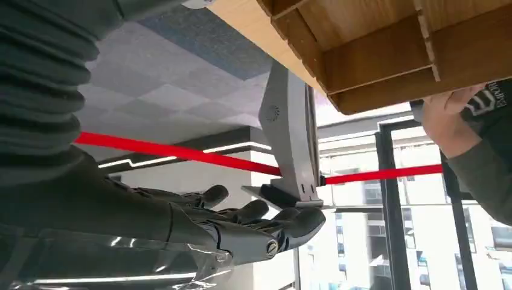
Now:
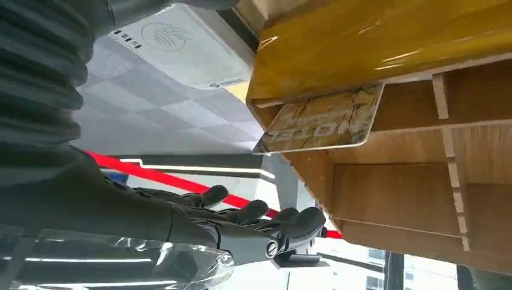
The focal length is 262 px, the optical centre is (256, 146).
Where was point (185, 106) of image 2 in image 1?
[163, 91]
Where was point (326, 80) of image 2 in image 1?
out of view
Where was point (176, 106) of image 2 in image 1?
[154, 94]
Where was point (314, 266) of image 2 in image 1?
[319, 209]
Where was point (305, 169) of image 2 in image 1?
[301, 48]
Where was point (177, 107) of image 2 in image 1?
[155, 95]
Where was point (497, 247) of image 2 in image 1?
[459, 70]
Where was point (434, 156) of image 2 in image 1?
[402, 13]
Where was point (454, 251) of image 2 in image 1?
[429, 86]
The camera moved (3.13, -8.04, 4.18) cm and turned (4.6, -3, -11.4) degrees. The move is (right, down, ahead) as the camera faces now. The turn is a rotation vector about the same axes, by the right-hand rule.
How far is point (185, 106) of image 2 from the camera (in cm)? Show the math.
In image 1: (163, 91)
Lens distortion: small
Corrected for the turn = (163, 91) rotated by (-4.6, 3, 11.4) degrees = (190, 98)
Disparity in y = 98 - 106 = -8 px, too small to triangulate
Estimated depth ≈ 236.9 cm
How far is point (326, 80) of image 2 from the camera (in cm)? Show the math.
In image 1: out of view, so can't triangulate
Estimated depth ≈ 13.1 cm
